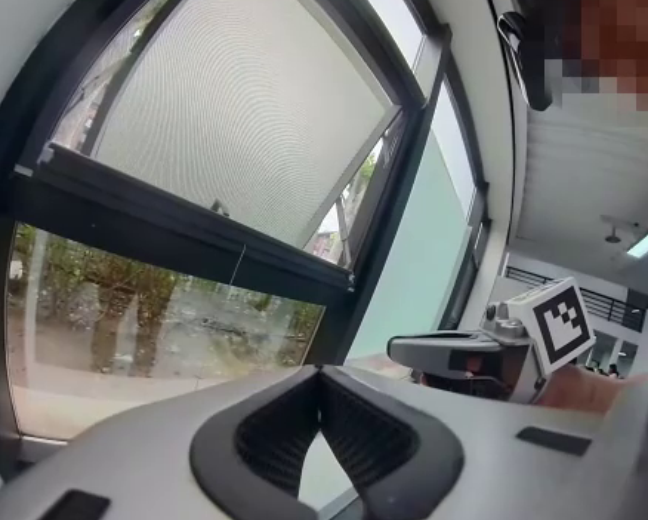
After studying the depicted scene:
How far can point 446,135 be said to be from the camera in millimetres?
1306

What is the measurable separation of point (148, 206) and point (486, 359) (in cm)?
47.4

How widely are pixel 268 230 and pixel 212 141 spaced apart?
1.216 ft

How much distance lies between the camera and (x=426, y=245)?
4.501 feet

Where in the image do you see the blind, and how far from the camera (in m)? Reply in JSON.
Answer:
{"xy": [253, 92], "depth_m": 0.551}

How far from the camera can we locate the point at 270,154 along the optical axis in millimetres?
686

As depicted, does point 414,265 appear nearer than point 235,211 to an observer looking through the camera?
No

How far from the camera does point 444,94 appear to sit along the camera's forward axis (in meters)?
1.14

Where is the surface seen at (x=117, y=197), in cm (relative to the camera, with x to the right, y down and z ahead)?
(-31.6, -9.6, 26.1)

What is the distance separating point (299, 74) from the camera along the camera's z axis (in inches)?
23.07

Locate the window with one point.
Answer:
(164,314)

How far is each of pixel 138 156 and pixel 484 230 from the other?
137.49 inches

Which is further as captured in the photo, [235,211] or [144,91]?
[235,211]

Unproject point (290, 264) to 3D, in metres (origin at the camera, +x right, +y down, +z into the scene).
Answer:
(-0.081, 0.011, 0.536)

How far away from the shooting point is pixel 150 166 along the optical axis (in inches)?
19.88

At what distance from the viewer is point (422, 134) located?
764mm

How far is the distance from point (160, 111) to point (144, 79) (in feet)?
0.33

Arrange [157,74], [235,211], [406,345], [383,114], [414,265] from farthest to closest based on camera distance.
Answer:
[414,265], [383,114], [235,211], [157,74], [406,345]

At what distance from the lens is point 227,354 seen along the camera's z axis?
26.82 inches
